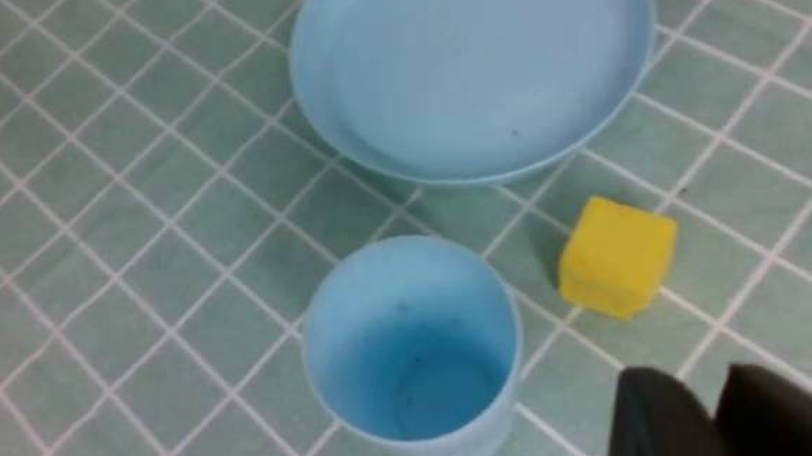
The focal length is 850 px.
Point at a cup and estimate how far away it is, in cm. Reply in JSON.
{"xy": [412, 351], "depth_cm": 36.8}
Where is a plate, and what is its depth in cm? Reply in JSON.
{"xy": [471, 34], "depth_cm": 46.3}
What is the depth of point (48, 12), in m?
0.56
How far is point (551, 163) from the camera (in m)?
0.41
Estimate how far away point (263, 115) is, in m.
0.47
